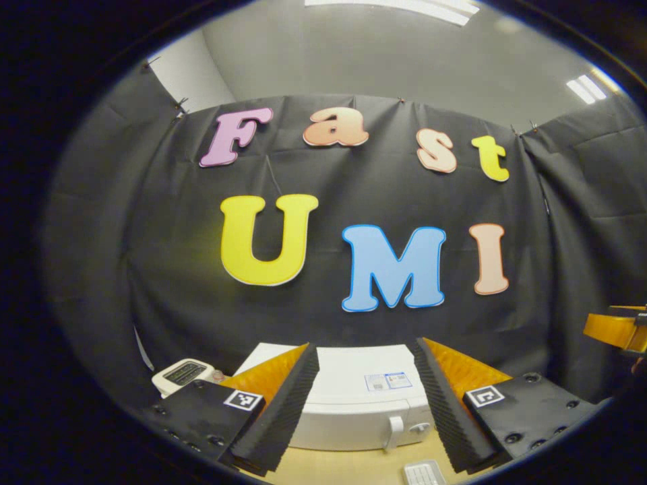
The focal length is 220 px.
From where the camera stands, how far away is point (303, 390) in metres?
0.097

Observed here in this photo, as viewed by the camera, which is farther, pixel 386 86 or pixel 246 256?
pixel 386 86

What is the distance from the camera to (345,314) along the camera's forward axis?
0.662 meters

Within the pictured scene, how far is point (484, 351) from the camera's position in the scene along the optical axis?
1.855 ft

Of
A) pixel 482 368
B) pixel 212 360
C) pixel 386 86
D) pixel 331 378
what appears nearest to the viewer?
pixel 482 368

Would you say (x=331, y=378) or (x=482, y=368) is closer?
(x=482, y=368)

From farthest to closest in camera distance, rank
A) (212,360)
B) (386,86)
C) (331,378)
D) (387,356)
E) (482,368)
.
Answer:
(386,86) > (212,360) > (387,356) > (331,378) > (482,368)

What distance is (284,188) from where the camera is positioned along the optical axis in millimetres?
736

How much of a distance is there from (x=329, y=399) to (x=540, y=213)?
44.22 inches

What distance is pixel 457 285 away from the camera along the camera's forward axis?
25.31 inches

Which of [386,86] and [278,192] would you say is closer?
[278,192]

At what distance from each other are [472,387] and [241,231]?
0.737m

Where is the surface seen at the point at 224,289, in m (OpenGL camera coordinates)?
(-0.348, -0.176, -0.671)

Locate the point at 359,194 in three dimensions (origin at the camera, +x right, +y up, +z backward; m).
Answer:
(0.120, 0.189, -0.718)

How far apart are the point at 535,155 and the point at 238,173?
143.3 centimetres

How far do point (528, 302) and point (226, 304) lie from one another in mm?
1162

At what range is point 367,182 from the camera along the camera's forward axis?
2.366 ft

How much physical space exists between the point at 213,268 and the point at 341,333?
504 mm

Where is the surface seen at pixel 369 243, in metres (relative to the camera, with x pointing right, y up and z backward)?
(0.149, -0.004, -0.689)

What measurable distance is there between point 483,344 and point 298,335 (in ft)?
2.311

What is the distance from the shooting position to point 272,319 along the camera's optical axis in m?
0.661

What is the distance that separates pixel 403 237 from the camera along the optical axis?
69.0 cm

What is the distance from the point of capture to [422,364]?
103mm
